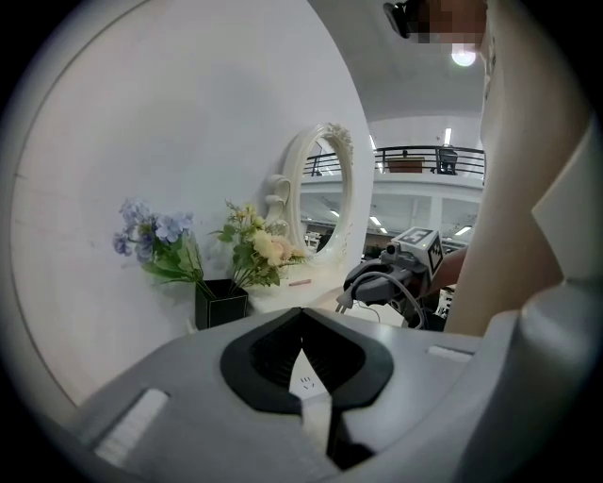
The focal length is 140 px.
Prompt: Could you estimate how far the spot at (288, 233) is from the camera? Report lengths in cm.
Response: 47 centimetres.

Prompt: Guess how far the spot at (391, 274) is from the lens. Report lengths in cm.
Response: 21 centimetres.

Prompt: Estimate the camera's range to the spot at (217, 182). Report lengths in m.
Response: 0.30 metres.

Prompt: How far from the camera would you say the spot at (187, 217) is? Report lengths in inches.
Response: 8 inches.

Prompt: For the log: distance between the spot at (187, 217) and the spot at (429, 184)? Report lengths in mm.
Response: 4532 millimetres.

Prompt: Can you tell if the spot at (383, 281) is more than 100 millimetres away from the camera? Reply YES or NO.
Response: YES.

